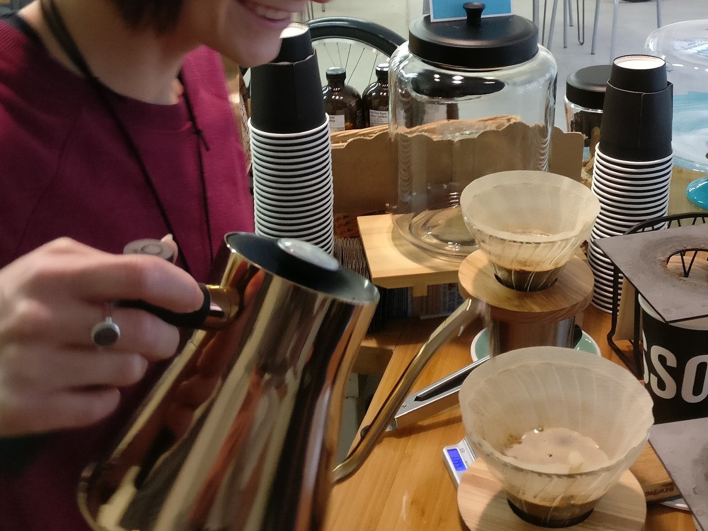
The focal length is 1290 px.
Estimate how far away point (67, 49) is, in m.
0.759
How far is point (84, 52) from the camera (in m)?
0.767
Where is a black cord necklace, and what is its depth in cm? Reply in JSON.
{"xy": [124, 131], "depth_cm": 77.8}
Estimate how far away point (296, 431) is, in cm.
68.5
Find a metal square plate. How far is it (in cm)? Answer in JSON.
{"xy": [705, 297], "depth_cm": 92.3}
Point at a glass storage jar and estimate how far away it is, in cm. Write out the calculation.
Position in the image: (466, 115)
Endpoints: (420, 246), (501, 16)
Apparent span = √((501 − 420)² + (246 − 16)²) = 244 px
True span ≈ 24.6 cm
Distance from the camera = focal length × true span ÷ apparent span = 1290 × 24.6 ÷ 244 = 130.1 cm
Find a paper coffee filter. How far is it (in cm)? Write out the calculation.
Position in the image: (554, 404)
Endpoints: (461, 398), (643, 446)
Apparent span = √((643 − 461)² + (446 − 398)²) = 188 px
True span ≈ 11.2 cm
Distance from the camera = focal length × true span ÷ apparent span = 1290 × 11.2 ÷ 188 = 76.9 cm
